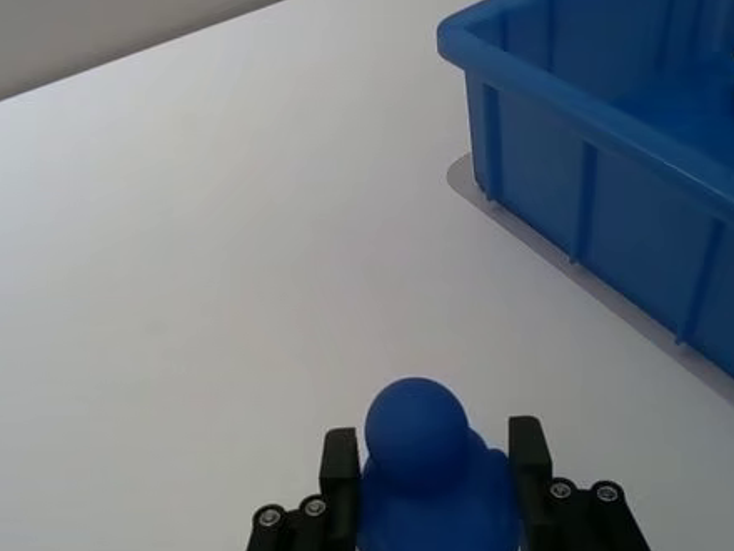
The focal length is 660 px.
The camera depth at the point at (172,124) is 328mm.
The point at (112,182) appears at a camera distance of 300mm.
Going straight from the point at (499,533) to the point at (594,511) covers 23mm.
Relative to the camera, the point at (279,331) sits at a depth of 230mm.
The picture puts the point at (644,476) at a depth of 180mm.
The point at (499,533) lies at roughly 157mm from the camera.
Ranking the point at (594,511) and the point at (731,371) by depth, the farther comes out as the point at (731,371).
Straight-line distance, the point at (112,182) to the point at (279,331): 125mm.
